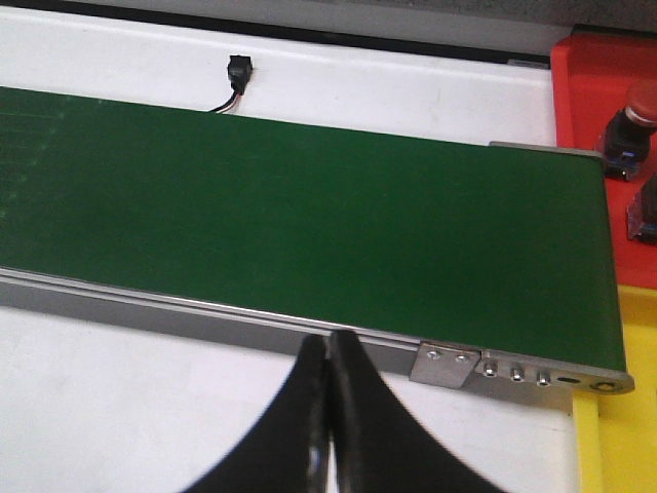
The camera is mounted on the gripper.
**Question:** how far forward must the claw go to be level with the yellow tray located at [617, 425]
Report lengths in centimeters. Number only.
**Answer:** 15.5

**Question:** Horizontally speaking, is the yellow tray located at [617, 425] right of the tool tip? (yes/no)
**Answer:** yes

